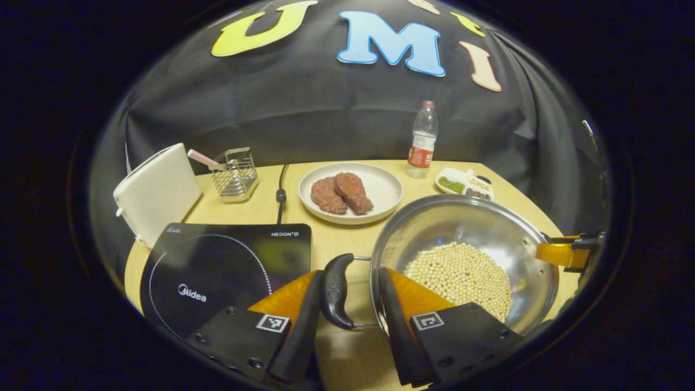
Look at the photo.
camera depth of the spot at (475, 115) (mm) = 444
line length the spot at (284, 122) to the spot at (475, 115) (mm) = 660
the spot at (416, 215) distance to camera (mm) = 207
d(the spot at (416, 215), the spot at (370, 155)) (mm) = 370
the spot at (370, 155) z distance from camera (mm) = 530
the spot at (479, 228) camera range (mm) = 214
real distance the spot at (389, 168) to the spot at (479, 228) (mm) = 316
